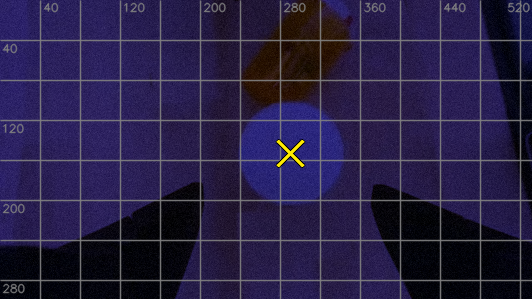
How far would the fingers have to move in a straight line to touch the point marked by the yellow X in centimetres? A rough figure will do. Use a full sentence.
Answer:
Distance from the claw tips to the point marked by the yellow X is estimated at 2 cm.
